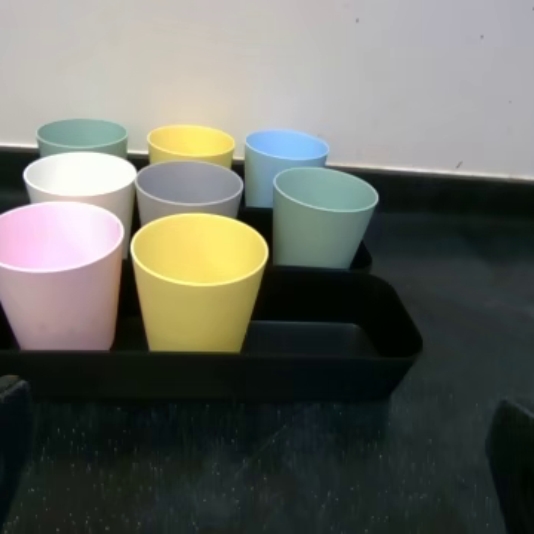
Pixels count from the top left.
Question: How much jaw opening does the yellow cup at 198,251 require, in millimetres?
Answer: about 63 millimetres

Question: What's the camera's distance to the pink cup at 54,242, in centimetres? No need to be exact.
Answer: about 29 centimetres

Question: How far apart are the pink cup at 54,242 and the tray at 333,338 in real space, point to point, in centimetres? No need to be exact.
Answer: about 20 centimetres

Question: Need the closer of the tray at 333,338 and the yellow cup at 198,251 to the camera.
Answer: the yellow cup

